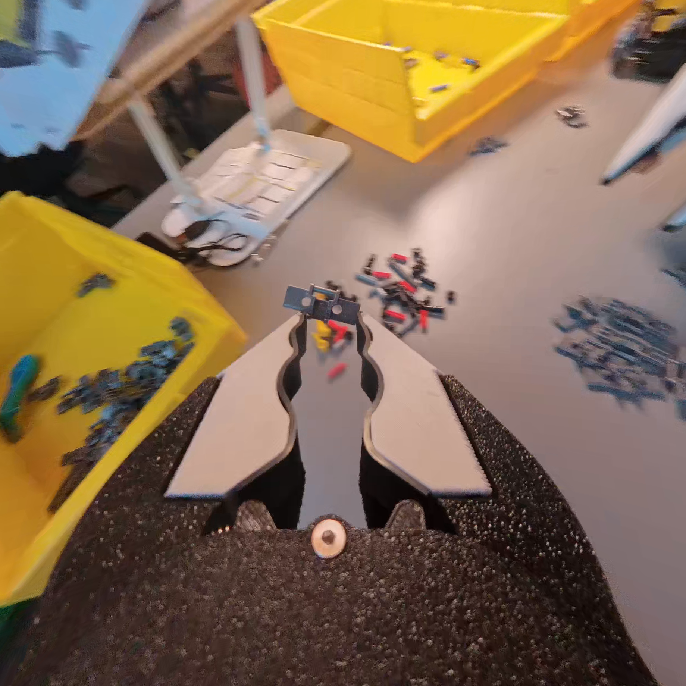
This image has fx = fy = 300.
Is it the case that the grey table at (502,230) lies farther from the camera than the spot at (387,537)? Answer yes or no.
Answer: yes
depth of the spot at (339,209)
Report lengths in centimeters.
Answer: 33.4 cm
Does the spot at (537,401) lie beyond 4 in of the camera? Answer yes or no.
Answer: yes
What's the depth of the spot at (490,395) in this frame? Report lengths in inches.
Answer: 8.1 in
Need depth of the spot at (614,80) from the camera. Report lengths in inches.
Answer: 13.0 in
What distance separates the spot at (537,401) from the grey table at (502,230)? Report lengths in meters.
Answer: 0.156 m
